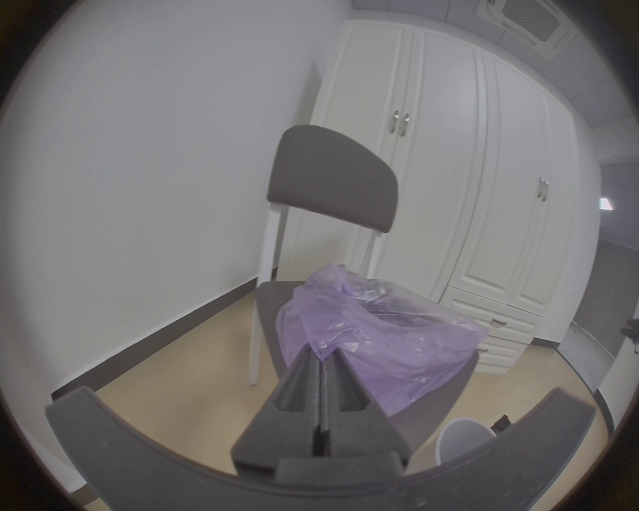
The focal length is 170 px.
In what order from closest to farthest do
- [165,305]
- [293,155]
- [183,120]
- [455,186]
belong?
1. [293,155]
2. [183,120]
3. [165,305]
4. [455,186]

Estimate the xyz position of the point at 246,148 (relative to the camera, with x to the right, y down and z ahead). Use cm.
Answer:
(-32.7, -48.5, 66.5)

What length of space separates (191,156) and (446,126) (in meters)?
0.99

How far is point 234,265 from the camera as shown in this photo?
0.85m

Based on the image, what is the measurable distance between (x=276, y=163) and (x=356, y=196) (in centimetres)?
20.3

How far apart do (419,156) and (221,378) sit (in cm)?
113.8

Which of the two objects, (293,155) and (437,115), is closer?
(293,155)

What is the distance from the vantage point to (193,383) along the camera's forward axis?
1.376 feet

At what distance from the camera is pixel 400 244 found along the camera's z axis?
68.6cm

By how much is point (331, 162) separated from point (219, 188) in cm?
50.9

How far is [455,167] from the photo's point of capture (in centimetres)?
54.6

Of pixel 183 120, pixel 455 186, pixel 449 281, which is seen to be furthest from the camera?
pixel 449 281

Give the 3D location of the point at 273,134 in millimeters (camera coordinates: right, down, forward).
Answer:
(-245, -649, 787)

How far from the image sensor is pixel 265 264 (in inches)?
14.55

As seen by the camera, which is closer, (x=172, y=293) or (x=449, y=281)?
(x=172, y=293)

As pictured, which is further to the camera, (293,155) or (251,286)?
(251,286)

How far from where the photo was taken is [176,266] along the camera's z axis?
518 millimetres

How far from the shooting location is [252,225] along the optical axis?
89.8cm

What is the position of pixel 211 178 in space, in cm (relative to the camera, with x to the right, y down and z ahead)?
(-41.1, -29.7, 55.8)

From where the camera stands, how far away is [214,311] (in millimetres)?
766

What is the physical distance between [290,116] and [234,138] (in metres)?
0.48

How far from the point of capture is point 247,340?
2.271 ft

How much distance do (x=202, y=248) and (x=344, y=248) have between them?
0.60 metres
